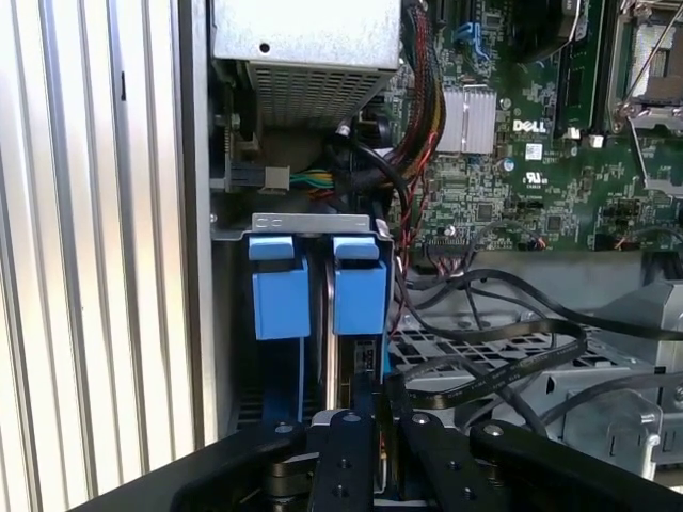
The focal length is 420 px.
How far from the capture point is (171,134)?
0.932 ft

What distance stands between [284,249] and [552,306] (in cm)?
26.0

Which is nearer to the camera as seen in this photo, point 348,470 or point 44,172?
point 348,470

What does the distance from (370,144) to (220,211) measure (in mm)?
142

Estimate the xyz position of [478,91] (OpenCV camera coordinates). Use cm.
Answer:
(9.6, -11.8, 29.1)

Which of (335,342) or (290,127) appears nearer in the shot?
(335,342)

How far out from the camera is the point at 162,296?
11.71 inches

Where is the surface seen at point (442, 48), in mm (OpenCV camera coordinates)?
(70, -147, 288)

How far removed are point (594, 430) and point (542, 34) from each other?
0.230 metres

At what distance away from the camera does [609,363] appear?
264mm

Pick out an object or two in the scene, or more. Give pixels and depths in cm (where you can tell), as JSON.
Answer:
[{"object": "black wire plug", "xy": [365, 357]}, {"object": "grey drive cage", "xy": [311, 223], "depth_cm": 15.8}]

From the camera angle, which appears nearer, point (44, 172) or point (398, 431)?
point (398, 431)

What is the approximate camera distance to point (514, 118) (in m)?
0.305

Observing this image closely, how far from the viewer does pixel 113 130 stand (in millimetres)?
277

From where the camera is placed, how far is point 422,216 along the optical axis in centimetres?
30.5

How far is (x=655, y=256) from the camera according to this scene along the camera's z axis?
35.3cm

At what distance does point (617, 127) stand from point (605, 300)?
0.463ft

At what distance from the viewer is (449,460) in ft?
0.280
